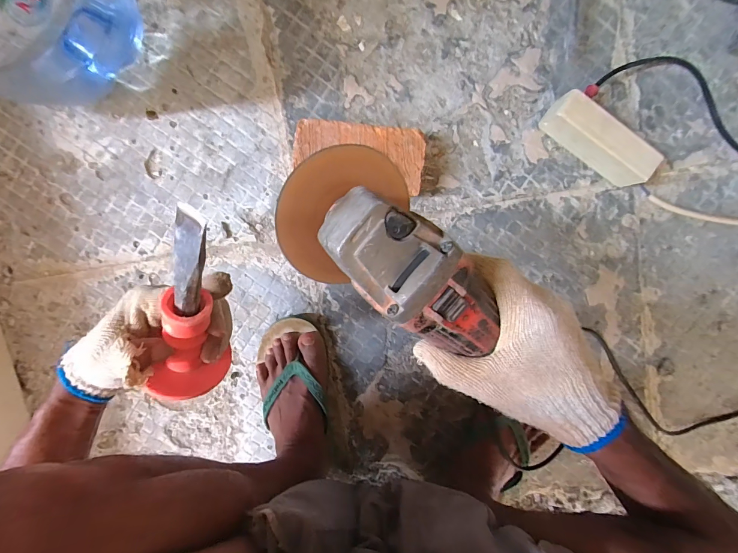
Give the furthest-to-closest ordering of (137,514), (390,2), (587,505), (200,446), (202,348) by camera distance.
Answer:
(587,505) → (200,446) → (390,2) → (202,348) → (137,514)

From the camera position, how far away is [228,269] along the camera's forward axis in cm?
52.4

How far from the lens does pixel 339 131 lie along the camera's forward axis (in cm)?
44.6

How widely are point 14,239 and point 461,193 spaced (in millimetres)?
695

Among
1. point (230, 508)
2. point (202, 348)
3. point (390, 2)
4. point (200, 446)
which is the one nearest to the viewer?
point (230, 508)

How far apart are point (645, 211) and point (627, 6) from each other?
0.29 m

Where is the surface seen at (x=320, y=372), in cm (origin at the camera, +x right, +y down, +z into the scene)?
(-7.4, 14.8, 51.8)

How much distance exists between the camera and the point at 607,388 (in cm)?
24.8

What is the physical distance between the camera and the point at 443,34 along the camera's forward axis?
1.582ft

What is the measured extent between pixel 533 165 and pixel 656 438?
49.5 cm

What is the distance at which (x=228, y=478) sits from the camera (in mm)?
258

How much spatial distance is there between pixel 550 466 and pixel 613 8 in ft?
2.29

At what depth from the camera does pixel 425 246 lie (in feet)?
0.65

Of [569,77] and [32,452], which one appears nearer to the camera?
[32,452]

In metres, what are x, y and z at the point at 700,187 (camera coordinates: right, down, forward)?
(0.494, -0.133, 0.504)

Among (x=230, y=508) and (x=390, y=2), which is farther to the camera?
(x=390, y=2)

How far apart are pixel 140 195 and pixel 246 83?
0.758ft

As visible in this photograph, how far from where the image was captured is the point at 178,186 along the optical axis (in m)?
0.51

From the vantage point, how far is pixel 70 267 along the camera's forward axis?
52.6 cm

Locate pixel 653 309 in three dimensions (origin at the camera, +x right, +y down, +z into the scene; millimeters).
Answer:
(443, 51, 526)

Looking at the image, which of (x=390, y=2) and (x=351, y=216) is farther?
(x=390, y=2)

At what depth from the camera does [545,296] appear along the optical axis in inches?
9.51

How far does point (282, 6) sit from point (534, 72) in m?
0.37
